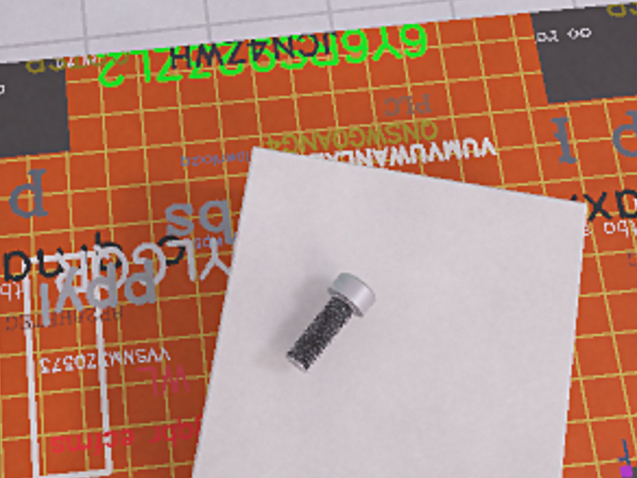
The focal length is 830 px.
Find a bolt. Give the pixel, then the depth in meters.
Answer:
[332, 319], 0.227 meters

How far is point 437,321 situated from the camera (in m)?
0.239

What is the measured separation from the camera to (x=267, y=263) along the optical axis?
23.8 centimetres

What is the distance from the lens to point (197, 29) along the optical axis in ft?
0.992

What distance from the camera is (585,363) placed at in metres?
0.284

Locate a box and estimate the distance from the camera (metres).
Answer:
(400, 380), 0.234 metres

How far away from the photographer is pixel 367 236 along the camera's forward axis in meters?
0.243

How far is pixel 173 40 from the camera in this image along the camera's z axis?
300mm
